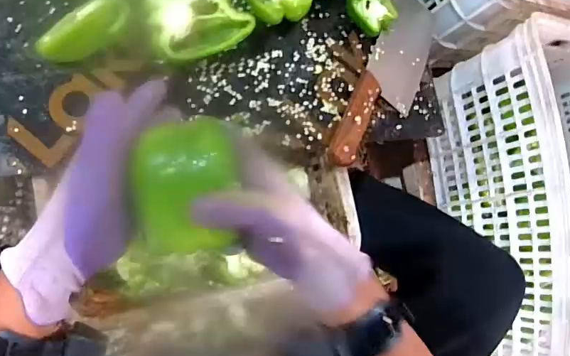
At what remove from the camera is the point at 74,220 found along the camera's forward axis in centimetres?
24.8

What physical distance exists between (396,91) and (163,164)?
1.213 ft

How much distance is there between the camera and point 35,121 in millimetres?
400

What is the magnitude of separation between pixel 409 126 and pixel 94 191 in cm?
41.0

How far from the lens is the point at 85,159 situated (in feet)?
0.812

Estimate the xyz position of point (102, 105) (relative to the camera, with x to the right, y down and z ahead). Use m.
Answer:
(-0.110, -0.045, 0.250)

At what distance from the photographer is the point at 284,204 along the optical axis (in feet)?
0.976

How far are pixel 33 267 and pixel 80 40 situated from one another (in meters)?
0.248

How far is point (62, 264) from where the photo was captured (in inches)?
9.80

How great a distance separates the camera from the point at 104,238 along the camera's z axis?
0.273 metres

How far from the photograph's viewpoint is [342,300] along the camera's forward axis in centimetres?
31.0

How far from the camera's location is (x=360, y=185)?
27.81 inches

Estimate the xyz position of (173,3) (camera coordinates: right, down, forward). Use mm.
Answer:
(-107, -183, 422)

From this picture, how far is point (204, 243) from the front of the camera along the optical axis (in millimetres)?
285

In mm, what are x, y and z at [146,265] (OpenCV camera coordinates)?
(-174, 112, 532)
